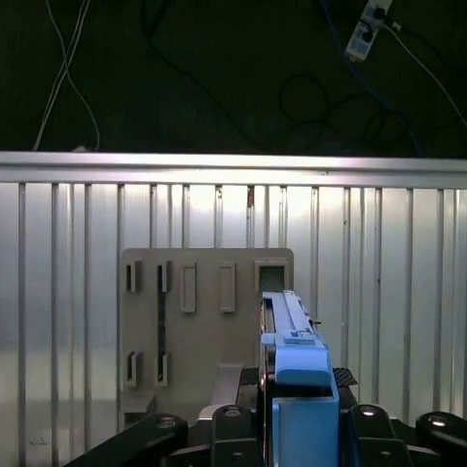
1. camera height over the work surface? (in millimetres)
478
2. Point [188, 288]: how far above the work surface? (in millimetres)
15
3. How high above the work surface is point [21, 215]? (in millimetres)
0
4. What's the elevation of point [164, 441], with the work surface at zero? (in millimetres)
379
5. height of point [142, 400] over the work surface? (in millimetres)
21
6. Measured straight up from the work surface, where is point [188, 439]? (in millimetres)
373
